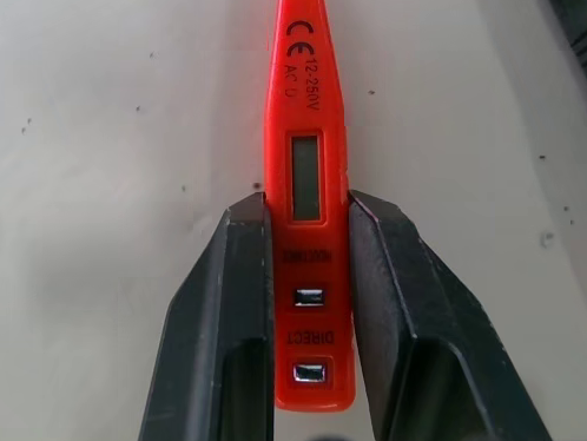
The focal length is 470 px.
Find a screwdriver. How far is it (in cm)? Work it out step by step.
Location: (304, 120)
Edges: (264, 157), (345, 154)
Size in the image = √((345 − 264)² + (157 − 154)²) = 81 px
True size ≈ 1.6 cm
Depth = focal length × true size / size in the image = 470 × 1.6 / 81 = 9.3 cm
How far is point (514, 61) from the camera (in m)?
0.111
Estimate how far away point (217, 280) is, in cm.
6.9
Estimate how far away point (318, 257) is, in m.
0.089
